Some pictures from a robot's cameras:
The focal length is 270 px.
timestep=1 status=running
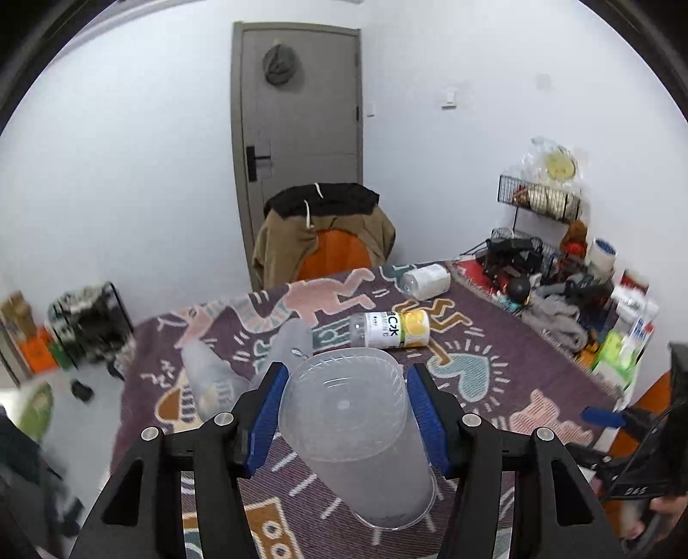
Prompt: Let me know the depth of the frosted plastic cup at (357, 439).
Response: 3.7in

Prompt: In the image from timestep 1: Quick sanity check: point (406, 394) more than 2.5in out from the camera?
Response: yes

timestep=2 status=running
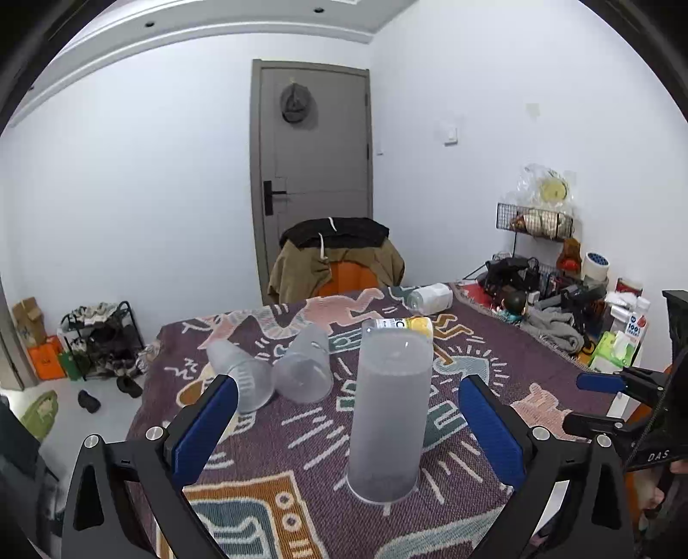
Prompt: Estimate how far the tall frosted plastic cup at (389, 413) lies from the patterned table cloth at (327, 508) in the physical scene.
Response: 6.0in

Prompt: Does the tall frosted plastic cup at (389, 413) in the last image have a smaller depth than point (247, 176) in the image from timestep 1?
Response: yes

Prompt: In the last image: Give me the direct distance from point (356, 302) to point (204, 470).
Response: 19.8in

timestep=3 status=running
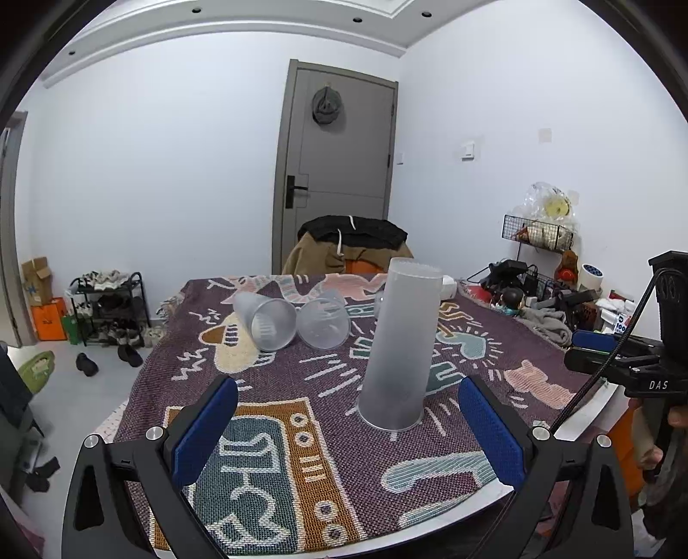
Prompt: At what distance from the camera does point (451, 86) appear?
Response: 44.0in

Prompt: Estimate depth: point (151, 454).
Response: 2.0in

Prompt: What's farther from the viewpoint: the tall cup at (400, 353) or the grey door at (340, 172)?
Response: the grey door

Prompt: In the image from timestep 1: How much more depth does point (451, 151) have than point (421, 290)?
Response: 18.3in

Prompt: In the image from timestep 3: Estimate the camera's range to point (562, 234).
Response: 26.4in

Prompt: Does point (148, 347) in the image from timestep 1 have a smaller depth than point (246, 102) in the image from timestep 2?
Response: yes

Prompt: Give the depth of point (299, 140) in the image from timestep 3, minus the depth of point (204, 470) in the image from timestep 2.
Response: 53.3in

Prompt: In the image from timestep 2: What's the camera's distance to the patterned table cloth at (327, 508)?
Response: 8.4in

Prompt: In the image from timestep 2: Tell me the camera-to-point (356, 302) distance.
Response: 25.8in

